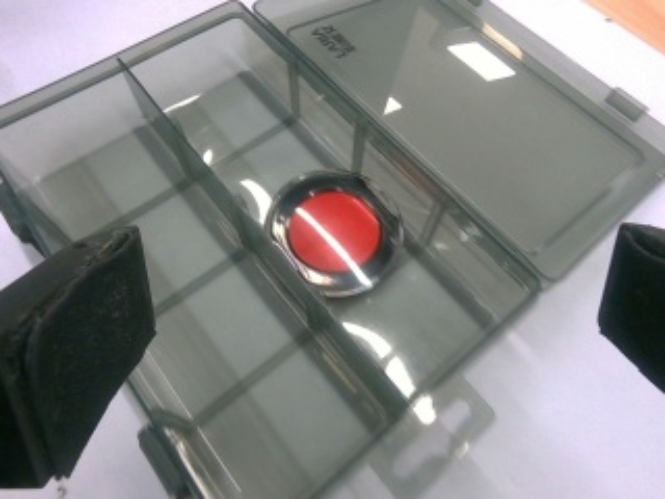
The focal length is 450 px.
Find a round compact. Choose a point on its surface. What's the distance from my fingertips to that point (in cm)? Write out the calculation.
Where the fingertips would meet: at (377, 275), depth: about 11.2 cm
Round compact: at (335, 227), depth: about 20.2 cm
Ahead = object depth - fingertip depth = 20.2 - 11.2 = 9.0 cm
Right of the fingertips: about -1.2 cm
Down from the fingertips: about -1.6 cm
Straight-line distance = sqrt(ahead^2 + right^2 + down^2) = sqrt(9.0^2 + (-1.2)^2 + (-1.6)^2) = 9.2 cm
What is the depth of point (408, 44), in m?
0.267
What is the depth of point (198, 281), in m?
0.198
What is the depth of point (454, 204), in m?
0.196
